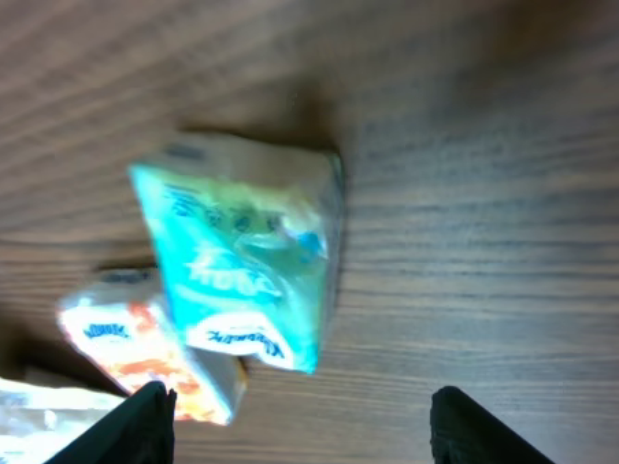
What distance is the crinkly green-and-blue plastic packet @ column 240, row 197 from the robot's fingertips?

roughly 52 millimetres

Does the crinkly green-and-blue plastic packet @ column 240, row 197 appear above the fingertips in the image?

yes

